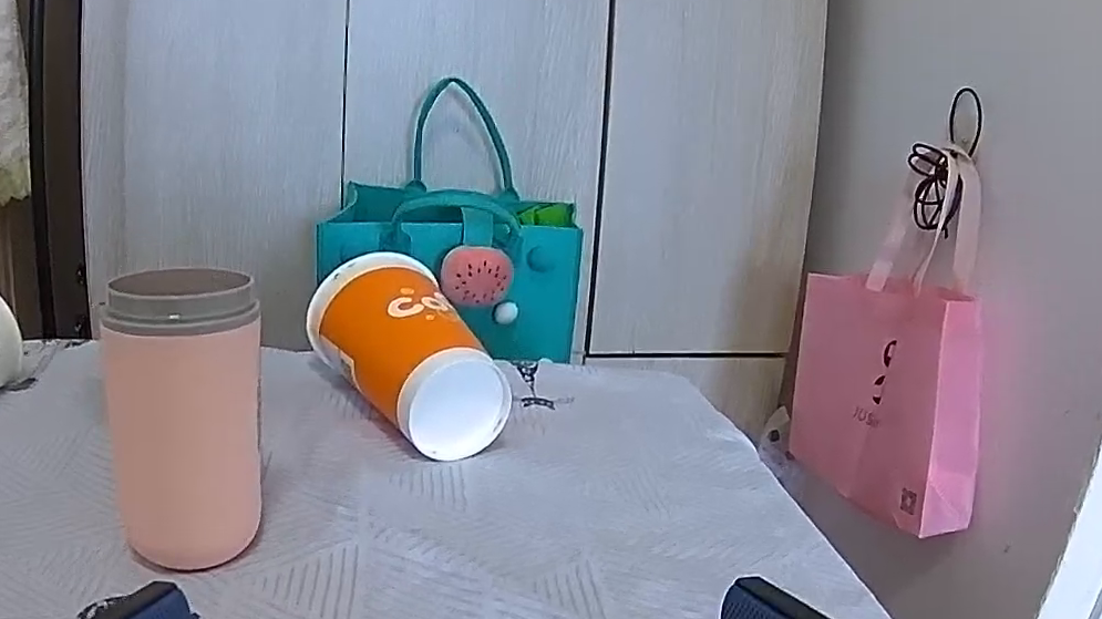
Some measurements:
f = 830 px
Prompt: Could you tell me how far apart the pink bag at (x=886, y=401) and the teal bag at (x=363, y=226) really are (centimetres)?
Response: 61.6 centimetres

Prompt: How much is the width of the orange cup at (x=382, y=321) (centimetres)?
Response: 6.8 centimetres

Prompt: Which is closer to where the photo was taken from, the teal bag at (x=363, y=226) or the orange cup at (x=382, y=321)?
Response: the orange cup

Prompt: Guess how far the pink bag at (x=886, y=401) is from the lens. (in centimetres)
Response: 84.7 centimetres

